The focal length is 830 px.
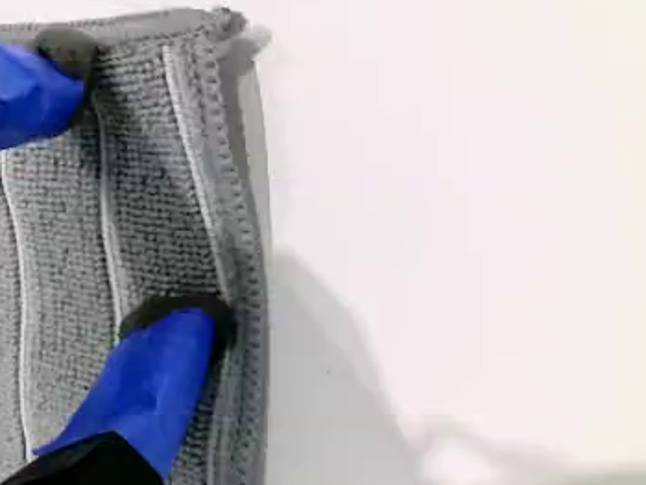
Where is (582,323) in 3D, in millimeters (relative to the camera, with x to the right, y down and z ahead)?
(37, 12, 123)

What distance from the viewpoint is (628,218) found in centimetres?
11.8

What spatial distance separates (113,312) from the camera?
0.507 feet

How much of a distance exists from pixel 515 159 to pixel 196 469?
81mm

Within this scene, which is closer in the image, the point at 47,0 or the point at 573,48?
the point at 573,48

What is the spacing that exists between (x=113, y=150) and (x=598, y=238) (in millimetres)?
81

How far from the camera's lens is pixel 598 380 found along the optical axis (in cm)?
12.3

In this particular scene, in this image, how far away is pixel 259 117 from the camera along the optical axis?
0.14 metres

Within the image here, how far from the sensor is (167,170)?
0.461ft

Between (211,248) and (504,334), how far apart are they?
50 mm

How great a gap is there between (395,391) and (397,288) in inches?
0.69

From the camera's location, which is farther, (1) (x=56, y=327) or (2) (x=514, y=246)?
(1) (x=56, y=327)

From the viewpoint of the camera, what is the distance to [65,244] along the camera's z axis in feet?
0.51

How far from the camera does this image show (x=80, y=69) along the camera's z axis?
134 millimetres

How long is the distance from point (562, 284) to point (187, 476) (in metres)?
0.08

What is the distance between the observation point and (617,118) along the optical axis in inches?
4.59

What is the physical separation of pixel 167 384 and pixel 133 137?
0.150ft

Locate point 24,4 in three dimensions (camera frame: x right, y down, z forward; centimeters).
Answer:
(-6.1, -4.9, 16.7)

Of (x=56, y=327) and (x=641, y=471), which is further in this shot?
(x=56, y=327)

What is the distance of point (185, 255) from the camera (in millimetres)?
144

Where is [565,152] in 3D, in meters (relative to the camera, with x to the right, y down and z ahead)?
(0.034, -0.013, 0.121)
